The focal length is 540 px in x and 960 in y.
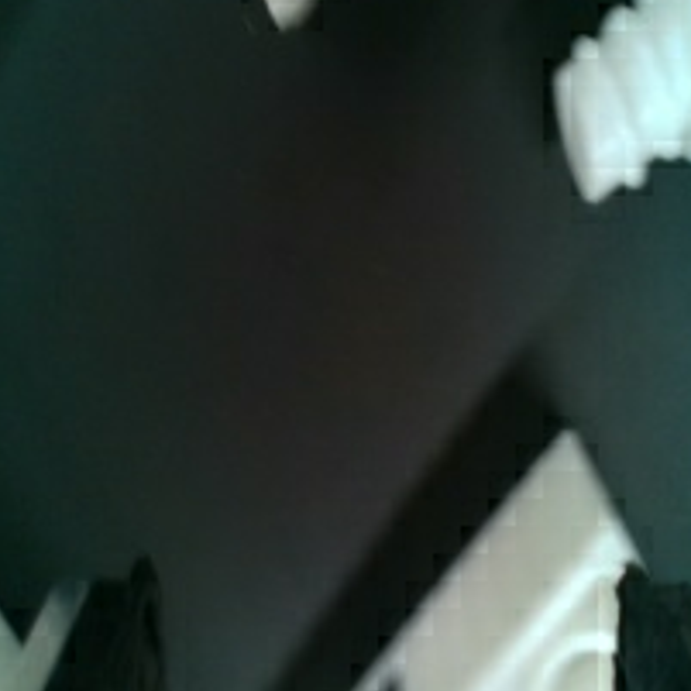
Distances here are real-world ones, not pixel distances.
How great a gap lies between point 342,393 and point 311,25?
6.2 cm

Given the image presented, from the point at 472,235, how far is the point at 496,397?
0.03 meters

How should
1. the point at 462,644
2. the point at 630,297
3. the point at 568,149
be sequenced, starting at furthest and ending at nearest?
the point at 462,644
the point at 630,297
the point at 568,149

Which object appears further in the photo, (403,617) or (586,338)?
(403,617)

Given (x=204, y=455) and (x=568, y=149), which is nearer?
(x=568, y=149)

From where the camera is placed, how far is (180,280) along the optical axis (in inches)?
6.56

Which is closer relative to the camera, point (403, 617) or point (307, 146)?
point (307, 146)

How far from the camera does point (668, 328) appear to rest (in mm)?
160

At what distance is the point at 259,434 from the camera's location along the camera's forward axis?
0.574 ft

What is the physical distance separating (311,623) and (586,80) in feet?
0.42

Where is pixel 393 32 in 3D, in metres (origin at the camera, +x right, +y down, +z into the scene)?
(0.013, -0.049, 0.149)

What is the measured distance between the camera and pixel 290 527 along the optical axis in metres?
0.18

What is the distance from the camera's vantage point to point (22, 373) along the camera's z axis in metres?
0.18

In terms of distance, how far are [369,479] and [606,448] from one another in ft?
0.24

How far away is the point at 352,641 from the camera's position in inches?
7.39

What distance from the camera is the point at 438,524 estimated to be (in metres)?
0.18

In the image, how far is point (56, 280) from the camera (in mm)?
169

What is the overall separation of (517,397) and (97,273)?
13.1 cm

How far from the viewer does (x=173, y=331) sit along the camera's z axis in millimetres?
170

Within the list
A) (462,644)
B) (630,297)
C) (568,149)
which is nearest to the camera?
(568,149)

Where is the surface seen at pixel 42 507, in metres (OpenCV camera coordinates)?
(-0.101, 0.030, 0.184)

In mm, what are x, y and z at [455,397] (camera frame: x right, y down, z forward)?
(34, 9, 168)

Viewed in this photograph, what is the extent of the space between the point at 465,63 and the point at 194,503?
0.12m
